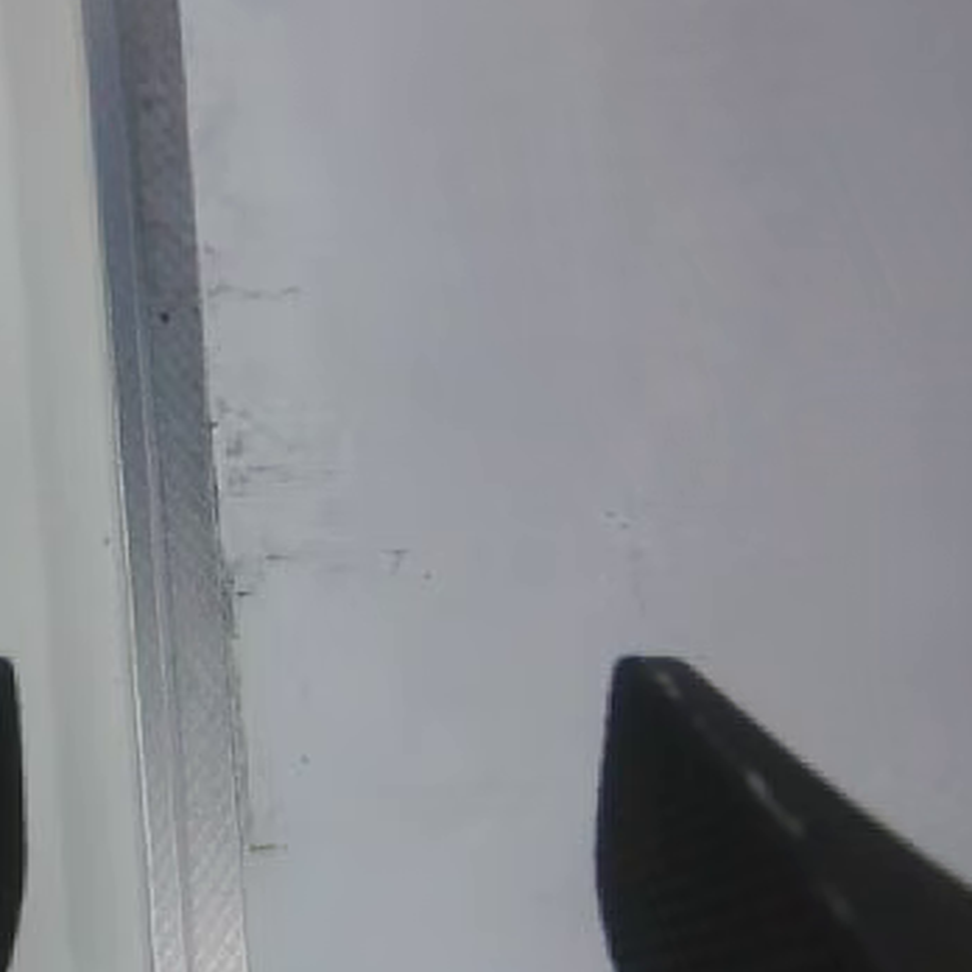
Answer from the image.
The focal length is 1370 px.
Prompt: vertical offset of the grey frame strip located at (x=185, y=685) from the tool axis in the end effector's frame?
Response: Down: 2.6 in

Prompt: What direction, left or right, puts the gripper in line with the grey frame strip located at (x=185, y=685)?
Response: Left

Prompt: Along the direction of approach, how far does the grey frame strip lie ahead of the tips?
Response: 4.5 in

